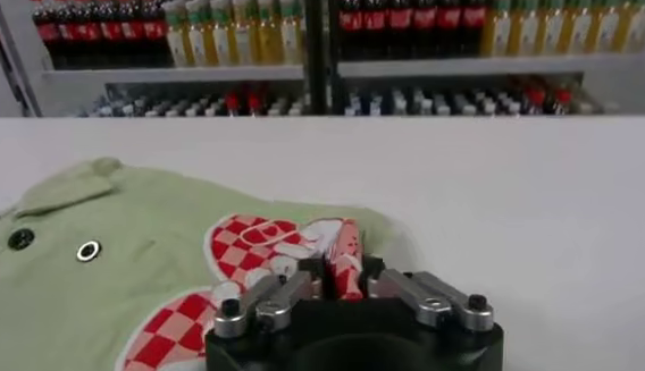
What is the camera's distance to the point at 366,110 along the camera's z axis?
1.278m

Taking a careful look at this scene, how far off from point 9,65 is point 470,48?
1.429 meters

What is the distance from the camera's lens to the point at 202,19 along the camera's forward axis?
1180mm

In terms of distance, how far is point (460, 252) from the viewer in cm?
25.8

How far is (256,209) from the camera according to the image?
12.56 inches

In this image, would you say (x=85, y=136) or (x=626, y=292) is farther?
(x=85, y=136)

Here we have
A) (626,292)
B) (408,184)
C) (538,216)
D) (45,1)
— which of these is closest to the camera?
(626,292)

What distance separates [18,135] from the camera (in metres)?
0.500

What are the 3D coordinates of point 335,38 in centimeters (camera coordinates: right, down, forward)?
(4.0, -44.4, 113.0)

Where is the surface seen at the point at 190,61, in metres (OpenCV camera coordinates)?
(-0.427, -0.400, 1.224)

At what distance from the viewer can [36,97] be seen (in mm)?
1318

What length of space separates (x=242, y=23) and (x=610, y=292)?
1170mm

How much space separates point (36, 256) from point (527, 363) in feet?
1.073

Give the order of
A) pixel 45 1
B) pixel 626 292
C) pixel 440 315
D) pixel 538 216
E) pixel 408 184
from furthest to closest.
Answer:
pixel 45 1, pixel 408 184, pixel 538 216, pixel 626 292, pixel 440 315

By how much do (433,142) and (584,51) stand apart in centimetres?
97.4

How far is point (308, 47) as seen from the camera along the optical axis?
41.66 inches

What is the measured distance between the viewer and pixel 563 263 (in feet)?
0.791

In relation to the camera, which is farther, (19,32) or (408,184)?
(19,32)

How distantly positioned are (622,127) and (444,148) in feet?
0.675

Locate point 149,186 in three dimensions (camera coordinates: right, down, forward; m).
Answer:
(-0.160, 0.001, 0.353)

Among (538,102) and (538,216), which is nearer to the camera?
(538,216)

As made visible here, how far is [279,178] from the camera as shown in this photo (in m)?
0.361

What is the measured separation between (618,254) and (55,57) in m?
1.576
